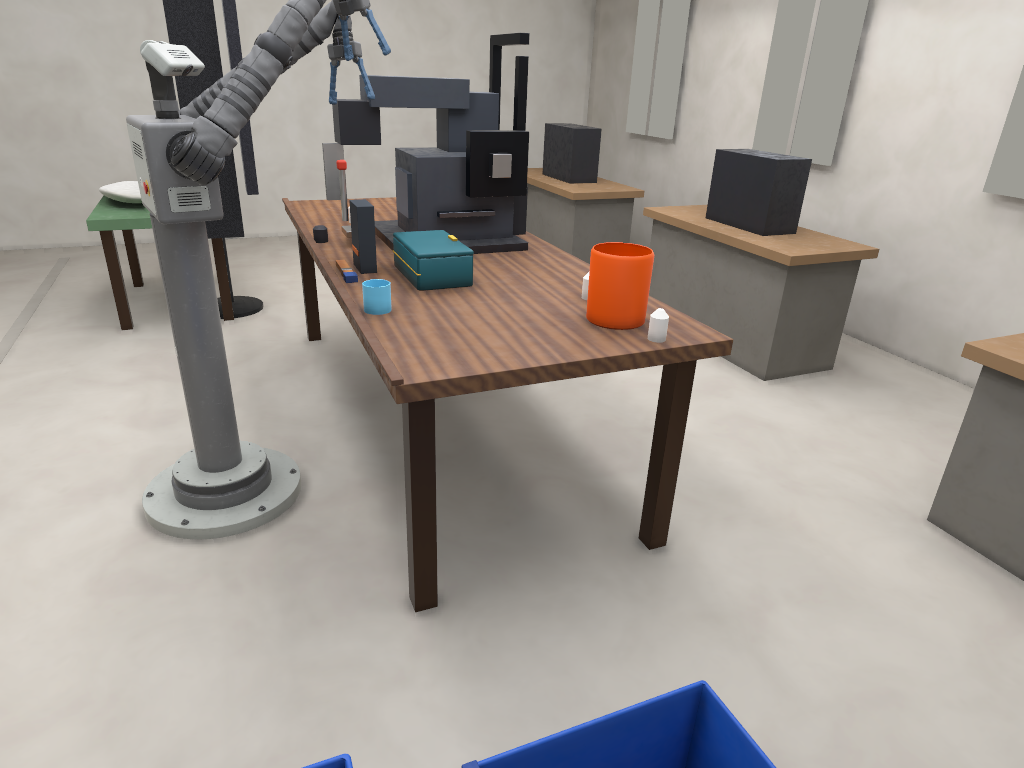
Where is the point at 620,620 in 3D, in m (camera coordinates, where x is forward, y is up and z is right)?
(1.978, -0.702, 0.322)

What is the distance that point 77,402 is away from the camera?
3.097 metres

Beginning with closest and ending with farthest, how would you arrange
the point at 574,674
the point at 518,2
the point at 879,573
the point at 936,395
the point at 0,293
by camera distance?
the point at 574,674 → the point at 879,573 → the point at 936,395 → the point at 0,293 → the point at 518,2

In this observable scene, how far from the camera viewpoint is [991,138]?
11.028ft

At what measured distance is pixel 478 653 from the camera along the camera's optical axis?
6.058ft

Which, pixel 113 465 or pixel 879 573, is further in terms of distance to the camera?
pixel 113 465

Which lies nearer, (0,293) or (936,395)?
(936,395)

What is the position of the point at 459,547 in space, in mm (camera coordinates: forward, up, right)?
(2254, -553, -177)

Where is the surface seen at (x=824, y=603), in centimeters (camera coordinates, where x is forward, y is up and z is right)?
(207.4, -68.3, 97.2)

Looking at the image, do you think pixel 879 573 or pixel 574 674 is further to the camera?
pixel 879 573

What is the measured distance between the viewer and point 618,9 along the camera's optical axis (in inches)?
242.18

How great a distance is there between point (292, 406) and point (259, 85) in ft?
5.405

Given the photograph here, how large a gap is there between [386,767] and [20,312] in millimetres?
4026

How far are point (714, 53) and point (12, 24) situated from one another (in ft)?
17.105

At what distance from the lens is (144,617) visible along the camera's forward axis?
1.921 meters

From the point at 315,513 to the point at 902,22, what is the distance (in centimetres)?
401.1

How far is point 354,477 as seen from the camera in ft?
8.579

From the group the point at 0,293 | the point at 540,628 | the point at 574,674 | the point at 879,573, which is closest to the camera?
the point at 574,674

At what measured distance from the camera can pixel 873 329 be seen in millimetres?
4134

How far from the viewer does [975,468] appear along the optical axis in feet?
7.540

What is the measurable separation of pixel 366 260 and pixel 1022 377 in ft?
7.144

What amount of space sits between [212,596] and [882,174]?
13.445 feet

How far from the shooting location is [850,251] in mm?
3389
